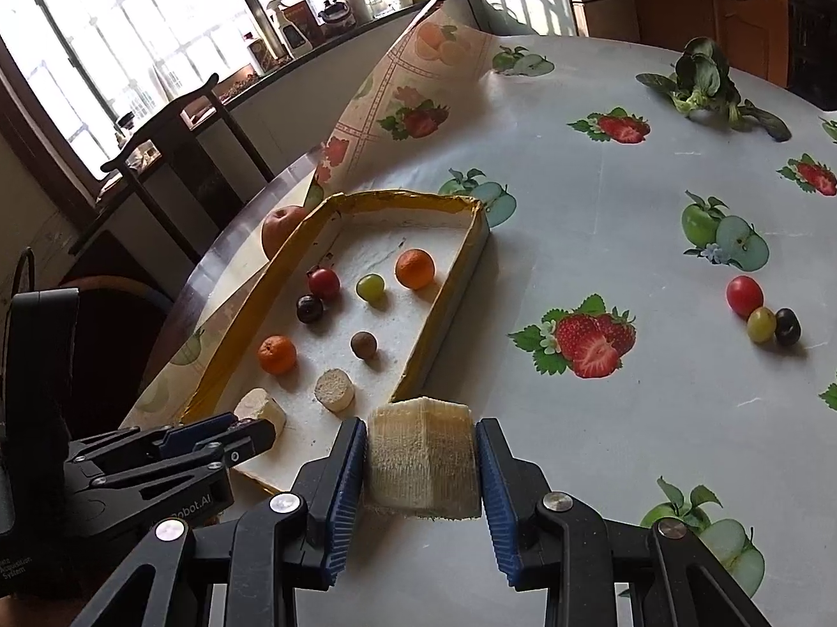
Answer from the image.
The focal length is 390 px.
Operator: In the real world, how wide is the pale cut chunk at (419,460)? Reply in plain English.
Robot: Side to side, the width of the pale cut chunk at (419,460) is about 31 mm.
